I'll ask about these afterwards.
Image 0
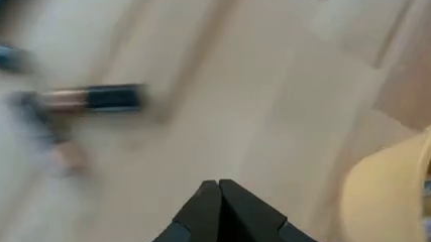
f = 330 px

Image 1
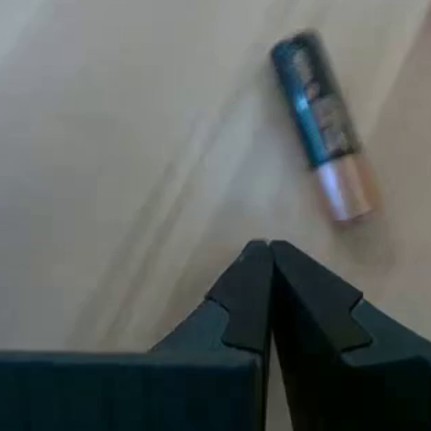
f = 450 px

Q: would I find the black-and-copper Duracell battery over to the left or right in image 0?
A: left
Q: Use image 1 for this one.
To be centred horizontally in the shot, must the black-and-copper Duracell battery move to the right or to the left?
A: left
